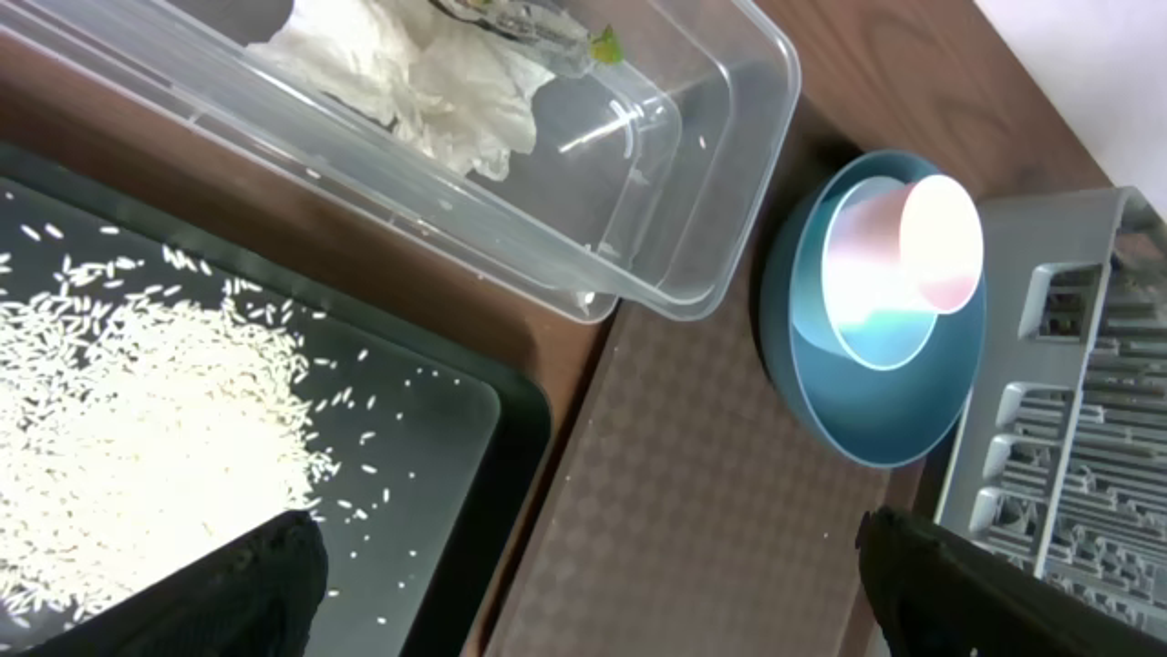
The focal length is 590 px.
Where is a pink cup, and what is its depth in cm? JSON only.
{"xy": [905, 239], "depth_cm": 31.0}
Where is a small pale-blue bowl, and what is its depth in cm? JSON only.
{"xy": [881, 413], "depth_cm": 41.1}
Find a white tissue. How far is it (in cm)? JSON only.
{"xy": [427, 73], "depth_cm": 24.0}
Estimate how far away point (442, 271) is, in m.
0.285
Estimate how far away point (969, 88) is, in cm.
49.5
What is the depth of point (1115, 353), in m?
0.469
